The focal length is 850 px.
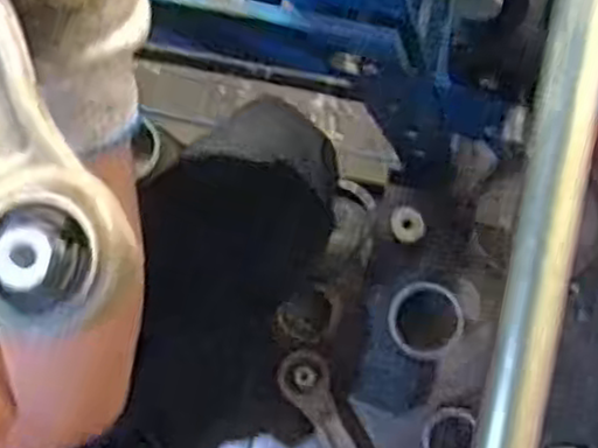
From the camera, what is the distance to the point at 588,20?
403 millimetres

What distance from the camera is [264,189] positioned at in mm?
816

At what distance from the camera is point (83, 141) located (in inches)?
17.58

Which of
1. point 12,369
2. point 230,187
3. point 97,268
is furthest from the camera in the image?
point 230,187

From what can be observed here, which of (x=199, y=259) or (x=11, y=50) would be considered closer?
(x=11, y=50)

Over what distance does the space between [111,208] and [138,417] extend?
485mm

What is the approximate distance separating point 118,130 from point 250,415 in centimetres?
69.1

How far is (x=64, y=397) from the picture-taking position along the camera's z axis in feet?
1.785

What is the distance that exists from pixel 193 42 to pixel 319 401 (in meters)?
0.490

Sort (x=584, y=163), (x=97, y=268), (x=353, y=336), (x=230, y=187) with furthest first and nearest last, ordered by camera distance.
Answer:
(x=353, y=336) → (x=230, y=187) → (x=584, y=163) → (x=97, y=268)

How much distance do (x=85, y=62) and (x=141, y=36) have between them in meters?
0.037

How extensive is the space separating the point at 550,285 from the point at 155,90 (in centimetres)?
82.4

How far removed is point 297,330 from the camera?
1031 millimetres

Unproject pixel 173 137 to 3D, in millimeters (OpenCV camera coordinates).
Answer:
(-166, -117, 1153)

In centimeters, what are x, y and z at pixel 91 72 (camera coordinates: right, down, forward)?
(-10.2, -7.5, 42.8)

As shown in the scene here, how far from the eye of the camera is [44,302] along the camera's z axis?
1.147ft

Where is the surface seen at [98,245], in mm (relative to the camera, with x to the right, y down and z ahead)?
(-80, 8, 350)

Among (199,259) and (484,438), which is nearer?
(484,438)

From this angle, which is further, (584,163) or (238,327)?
(238,327)

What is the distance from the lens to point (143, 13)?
1.470 feet

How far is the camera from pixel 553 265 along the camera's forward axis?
405mm

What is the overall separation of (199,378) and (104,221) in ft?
1.629

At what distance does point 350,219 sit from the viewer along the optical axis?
107.1cm
